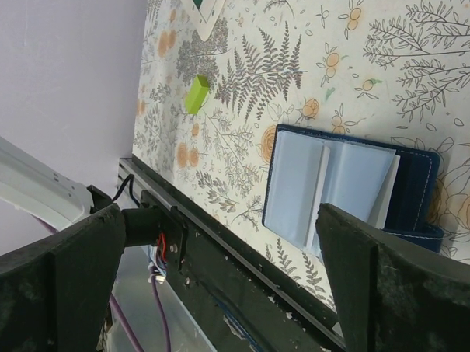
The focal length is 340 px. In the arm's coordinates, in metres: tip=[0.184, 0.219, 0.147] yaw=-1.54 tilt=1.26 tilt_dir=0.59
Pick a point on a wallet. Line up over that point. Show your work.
Wallet: at (362, 175)
Spot straight below the gripper: (375, 204)
Error right in the image ≈ -0.015 m
Error up in the image ≈ 0.019 m
Image right, in the arm's axes = (cos(yaw), sin(yaw)) = (cos(-1.54), sin(-1.54)) = (0.031, -1.000)
Image up, in the arm's axes = (-sin(yaw), cos(yaw)) = (1.000, 0.031)
Move = error right * image right + error up * image up = -0.015 * (0.031, -1.000) + 0.019 * (1.000, 0.031) = (0.019, 0.016) m
Target = tip + move = (0.184, 0.219) + (0.019, 0.016) = (0.203, 0.235) m
Length of the move = sqrt(0.019^2 + 0.016^2) = 0.025 m
Already lined up (within 0.02 m)? 0.025 >= 0.02, so no
